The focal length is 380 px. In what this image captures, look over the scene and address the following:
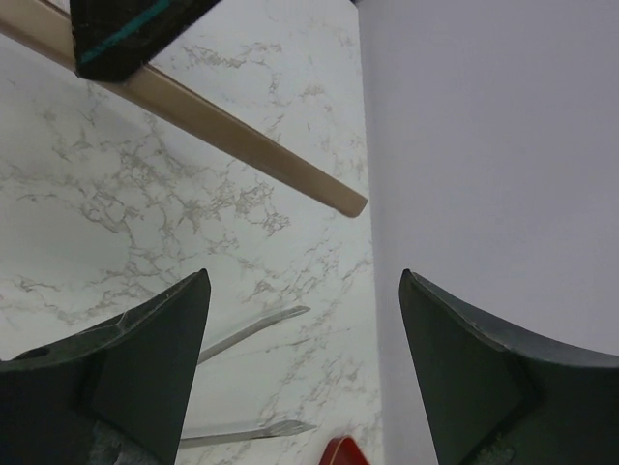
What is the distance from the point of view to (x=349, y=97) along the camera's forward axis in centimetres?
65.4

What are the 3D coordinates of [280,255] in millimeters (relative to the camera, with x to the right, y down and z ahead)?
(-34, 27, 469)

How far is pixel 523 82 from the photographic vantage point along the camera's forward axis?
54.4cm

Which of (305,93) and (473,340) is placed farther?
(305,93)

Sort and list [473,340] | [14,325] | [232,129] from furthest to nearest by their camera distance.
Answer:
1. [14,325]
2. [232,129]
3. [473,340]

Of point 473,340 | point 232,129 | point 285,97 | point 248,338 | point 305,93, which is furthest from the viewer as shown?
point 305,93

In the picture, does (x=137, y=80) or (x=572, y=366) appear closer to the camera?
(x=572, y=366)

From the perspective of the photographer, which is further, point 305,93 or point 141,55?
point 305,93

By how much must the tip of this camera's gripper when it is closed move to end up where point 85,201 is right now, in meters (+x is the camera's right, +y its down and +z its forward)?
(-0.173, -0.046, 0.146)

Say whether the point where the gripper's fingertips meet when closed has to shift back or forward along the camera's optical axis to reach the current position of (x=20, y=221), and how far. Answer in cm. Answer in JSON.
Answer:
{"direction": "forward", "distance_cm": 11.1}

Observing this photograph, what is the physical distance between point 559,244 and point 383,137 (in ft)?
1.071

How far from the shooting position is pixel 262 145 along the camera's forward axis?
0.491ft

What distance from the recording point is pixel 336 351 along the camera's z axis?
54.2 centimetres

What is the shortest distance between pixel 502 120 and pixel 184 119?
0.557 metres

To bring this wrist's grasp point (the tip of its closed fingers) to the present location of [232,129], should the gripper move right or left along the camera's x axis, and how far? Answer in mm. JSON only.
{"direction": "left", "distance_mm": 26}

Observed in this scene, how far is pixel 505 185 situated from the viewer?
0.550 metres

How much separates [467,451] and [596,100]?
57.2cm

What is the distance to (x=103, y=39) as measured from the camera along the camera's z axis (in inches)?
4.02

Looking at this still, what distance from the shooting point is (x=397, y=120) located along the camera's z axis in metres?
0.664

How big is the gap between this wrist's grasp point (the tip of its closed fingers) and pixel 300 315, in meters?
0.349

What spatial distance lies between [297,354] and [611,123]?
49.6cm

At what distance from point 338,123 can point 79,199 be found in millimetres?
419

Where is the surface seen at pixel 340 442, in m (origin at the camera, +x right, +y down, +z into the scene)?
(0.044, 0.278, 0.501)

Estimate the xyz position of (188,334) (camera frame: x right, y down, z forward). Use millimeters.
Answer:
(-39, 33, 124)

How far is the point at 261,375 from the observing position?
423mm

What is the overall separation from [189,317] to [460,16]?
2.225ft

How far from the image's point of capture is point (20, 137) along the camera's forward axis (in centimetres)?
26.6
